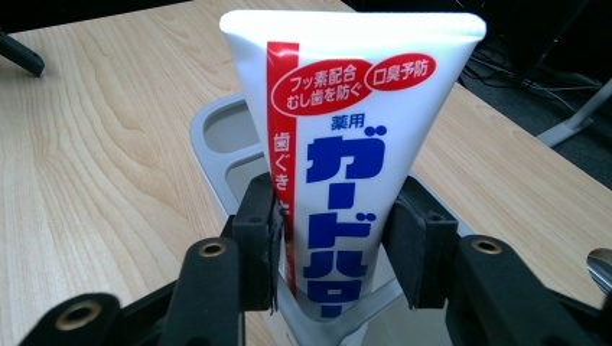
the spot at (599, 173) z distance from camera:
122.5 cm.
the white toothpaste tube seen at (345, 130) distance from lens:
6.6 cm.
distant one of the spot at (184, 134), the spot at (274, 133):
The spot at (184, 134).
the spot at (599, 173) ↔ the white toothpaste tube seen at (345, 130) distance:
163.1 cm.
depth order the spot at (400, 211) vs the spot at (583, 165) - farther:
The spot at (583, 165).
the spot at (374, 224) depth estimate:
8.2 cm.
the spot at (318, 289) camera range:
9.1 cm.
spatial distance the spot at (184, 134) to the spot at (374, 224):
25.0 cm.
